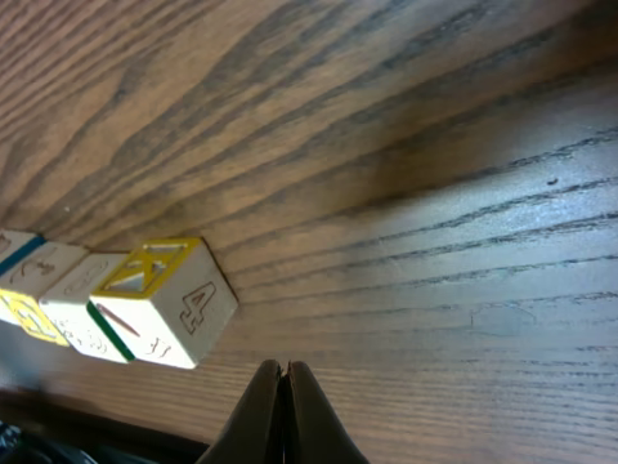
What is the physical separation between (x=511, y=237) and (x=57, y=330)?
16.4cm

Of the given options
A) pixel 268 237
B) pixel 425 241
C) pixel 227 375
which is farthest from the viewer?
pixel 227 375

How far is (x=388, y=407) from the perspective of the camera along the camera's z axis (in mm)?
155

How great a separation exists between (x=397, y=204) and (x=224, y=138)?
1.85 inches

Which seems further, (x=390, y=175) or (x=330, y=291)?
(x=330, y=291)

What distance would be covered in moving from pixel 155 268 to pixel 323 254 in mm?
54

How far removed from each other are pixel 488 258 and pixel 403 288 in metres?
0.024

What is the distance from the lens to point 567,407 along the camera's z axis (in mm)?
120

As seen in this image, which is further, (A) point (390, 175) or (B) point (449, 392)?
(B) point (449, 392)

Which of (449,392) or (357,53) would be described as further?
(449,392)

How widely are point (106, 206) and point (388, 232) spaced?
102 mm

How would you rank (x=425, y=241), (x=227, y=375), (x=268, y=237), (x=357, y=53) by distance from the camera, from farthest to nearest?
(x=227, y=375) → (x=268, y=237) → (x=425, y=241) → (x=357, y=53)

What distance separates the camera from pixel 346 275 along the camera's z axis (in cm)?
12.2

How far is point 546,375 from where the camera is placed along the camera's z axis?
116 mm

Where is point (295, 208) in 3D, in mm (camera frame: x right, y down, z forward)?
(-4, -6, 114)

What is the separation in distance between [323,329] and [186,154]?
72 mm

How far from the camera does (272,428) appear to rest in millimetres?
65

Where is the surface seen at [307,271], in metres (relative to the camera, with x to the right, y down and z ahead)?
(-0.001, 0.012, 0.127)

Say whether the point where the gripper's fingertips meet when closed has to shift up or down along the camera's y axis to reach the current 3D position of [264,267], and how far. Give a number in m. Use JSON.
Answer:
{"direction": "up", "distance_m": 0.023}

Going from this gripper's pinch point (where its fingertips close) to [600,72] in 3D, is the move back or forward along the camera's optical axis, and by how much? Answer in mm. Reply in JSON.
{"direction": "back", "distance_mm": 24}

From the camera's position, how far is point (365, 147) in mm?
95

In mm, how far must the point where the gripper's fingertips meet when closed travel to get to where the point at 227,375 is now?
107

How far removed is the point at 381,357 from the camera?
0.139 metres

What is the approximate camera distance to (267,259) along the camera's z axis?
0.131 metres

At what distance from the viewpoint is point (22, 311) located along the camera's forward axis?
0.164m

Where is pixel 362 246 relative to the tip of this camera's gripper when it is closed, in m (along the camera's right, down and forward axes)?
(0.021, -0.030, 0.018)

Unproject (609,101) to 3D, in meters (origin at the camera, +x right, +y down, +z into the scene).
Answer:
(0.050, -0.022, 0.073)
